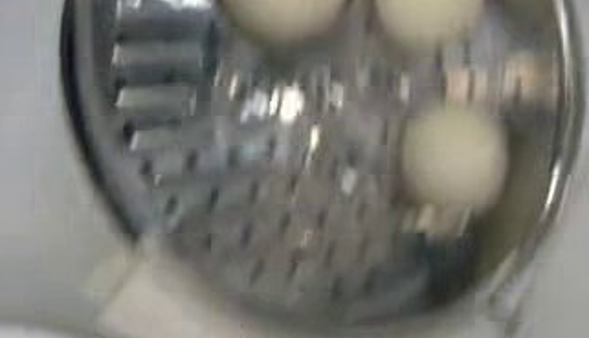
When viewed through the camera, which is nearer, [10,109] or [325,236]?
[325,236]

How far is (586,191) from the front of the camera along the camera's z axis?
671mm

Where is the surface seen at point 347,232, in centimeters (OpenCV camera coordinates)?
(3.3, 3.9, 36.5)

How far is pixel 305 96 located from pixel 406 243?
111mm

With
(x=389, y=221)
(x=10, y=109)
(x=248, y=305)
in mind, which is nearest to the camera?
(x=248, y=305)

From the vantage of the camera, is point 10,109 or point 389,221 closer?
point 389,221

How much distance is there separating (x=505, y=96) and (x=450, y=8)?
79mm

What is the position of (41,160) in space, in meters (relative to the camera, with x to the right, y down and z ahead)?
(-0.181, -0.005, 0.449)

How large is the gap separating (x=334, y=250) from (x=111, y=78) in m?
0.157

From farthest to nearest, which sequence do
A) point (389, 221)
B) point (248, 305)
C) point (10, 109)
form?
point (10, 109) → point (389, 221) → point (248, 305)

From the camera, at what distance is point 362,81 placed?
1.237ft

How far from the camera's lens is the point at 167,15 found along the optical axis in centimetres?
34.2

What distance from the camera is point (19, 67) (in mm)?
449

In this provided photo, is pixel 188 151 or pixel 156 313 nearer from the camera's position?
pixel 188 151

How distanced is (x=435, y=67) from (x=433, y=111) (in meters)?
0.038

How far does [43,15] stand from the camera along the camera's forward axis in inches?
18.07

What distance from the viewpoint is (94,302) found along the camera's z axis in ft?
1.485

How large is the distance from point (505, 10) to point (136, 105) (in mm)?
244

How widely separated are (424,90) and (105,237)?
25.7 centimetres

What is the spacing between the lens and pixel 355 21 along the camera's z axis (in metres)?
0.382

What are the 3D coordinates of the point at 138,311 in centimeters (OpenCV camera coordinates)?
(-11.9, 11.0, 46.5)

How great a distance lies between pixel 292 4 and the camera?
0.330m

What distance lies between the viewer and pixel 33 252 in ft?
1.443
